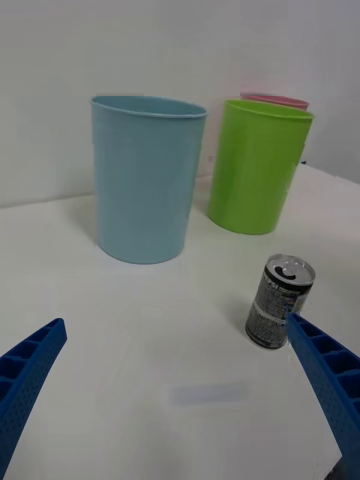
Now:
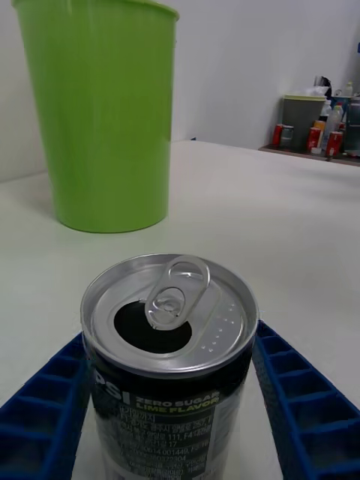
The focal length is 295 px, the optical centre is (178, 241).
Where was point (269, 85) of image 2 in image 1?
out of view
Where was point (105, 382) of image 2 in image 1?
[270, 283]
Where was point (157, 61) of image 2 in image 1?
[296, 144]
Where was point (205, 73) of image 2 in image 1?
[328, 110]
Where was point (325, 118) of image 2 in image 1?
out of view
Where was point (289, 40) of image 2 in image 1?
out of view
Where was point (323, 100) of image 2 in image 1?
out of view
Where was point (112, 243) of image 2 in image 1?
[241, 239]
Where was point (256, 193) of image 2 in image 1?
[343, 225]
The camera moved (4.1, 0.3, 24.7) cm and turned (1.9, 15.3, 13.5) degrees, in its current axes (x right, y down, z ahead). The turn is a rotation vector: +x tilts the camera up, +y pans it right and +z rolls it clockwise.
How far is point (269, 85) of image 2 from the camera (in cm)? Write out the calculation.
In image 1: out of view, so can't triangulate
Depth ~ 124.0 cm
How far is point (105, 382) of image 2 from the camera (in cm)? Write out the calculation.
In image 1: (270, 283)
Lens distortion: small
Corrected for the turn = (270, 283) rotated by (-1.9, -15.3, -13.5) degrees = (197, 278)
Shift in y = 278 - 382 = -104 px
Pixels from centre = 278 - 241 = 37 px
Depth = (focal length * move down - pixels from centre * move ahead) / shift = (295 * 0.3 - 37 * 24.7) / (-104) = (88.5 - 913.9) / (-104) = -825.4 / (-104) = 7.9 cm
